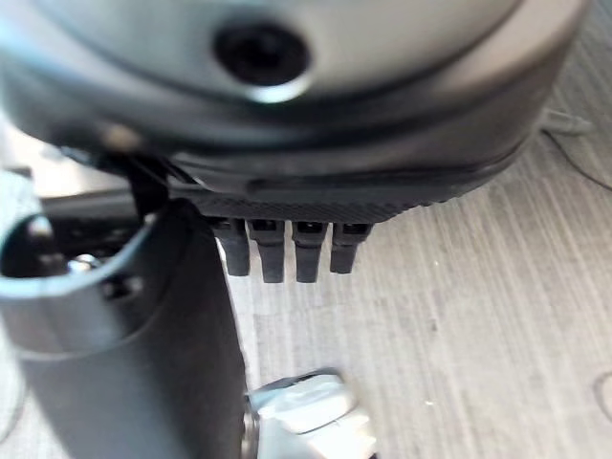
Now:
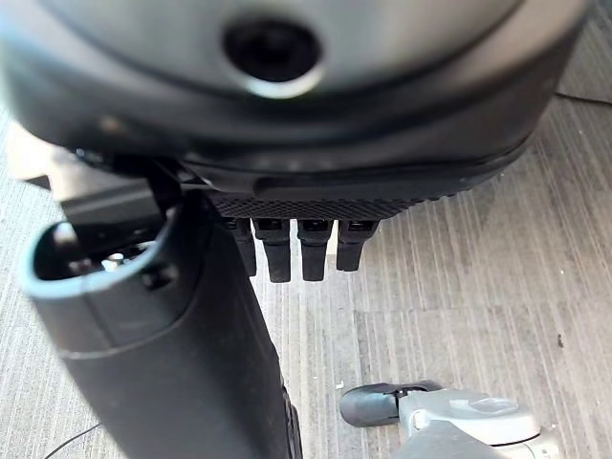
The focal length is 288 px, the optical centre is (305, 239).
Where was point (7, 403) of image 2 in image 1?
out of view
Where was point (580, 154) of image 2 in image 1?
hidden
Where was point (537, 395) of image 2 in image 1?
[416, 376]
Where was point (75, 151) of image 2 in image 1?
moved
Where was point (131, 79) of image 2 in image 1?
moved
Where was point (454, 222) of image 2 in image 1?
hidden
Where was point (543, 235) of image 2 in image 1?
[421, 231]
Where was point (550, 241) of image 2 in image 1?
[426, 236]
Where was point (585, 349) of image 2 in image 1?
[456, 331]
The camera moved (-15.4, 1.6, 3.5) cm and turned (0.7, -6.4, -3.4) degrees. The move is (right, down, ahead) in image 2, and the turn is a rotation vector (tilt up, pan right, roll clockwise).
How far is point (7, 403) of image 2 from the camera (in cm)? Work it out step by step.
Match in image 1: out of view, so can't triangulate
Estimated depth ≈ 63.1 cm
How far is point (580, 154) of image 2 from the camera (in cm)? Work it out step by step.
Match in image 1: hidden, so can't triangulate
Estimated depth ≈ 63.4 cm
